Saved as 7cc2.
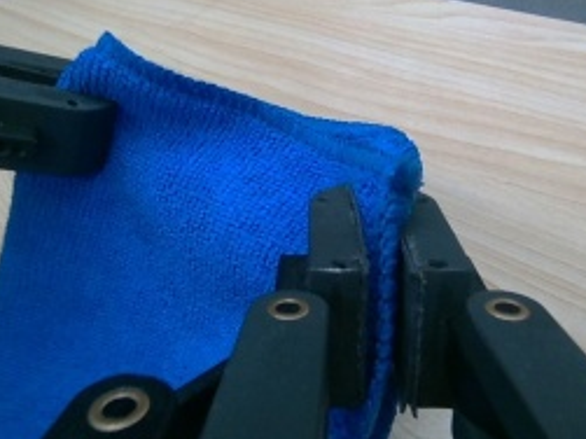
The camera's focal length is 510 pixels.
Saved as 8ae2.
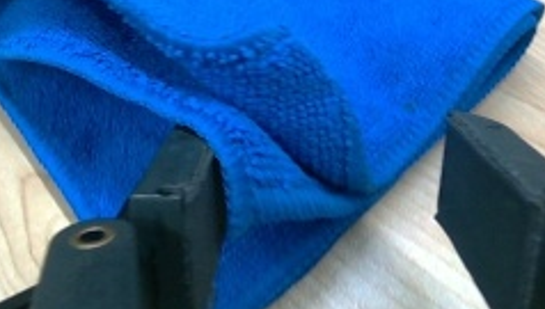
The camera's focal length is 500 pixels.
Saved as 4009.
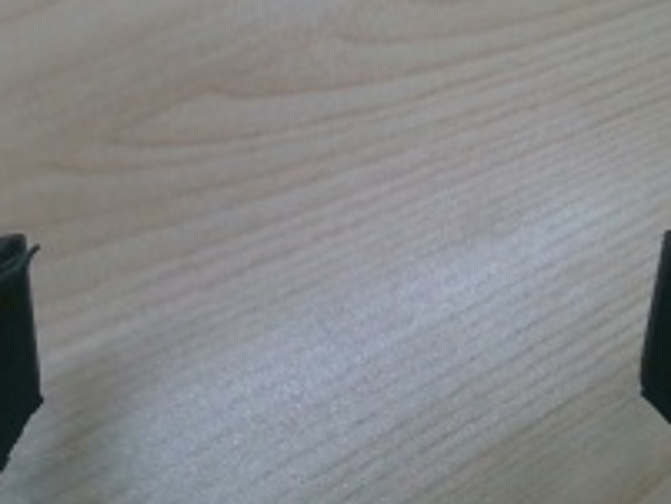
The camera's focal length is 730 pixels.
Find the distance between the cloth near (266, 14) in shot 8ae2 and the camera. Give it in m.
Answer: Around 0.159 m.
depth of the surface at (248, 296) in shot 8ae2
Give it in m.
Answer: Around 0.105 m.
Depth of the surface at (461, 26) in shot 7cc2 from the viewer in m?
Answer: Around 0.298 m.
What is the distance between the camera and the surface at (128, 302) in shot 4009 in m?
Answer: Around 0.124 m.
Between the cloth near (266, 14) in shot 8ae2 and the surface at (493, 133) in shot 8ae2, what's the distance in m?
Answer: Around 0.094 m.
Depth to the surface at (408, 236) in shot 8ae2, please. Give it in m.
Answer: Around 0.140 m.
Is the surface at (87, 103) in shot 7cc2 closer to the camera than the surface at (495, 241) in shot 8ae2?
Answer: Nope.
